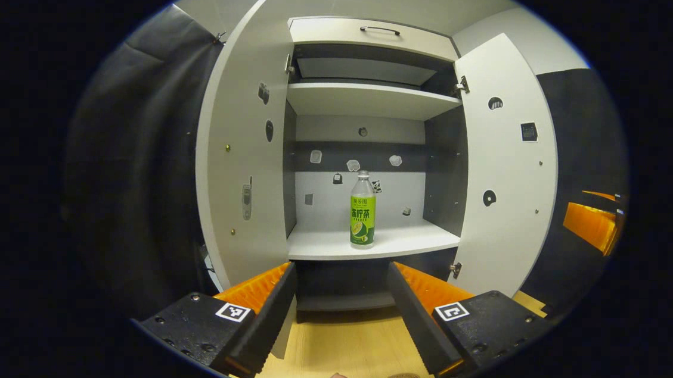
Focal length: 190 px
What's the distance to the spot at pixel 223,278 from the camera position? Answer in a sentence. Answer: The spot at pixel 223,278 has a depth from the camera of 5.6 in.
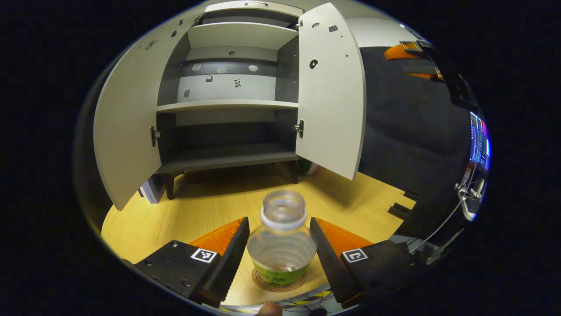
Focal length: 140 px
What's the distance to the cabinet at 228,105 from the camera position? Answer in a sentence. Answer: The cabinet at 228,105 has a depth from the camera of 14.8 in.
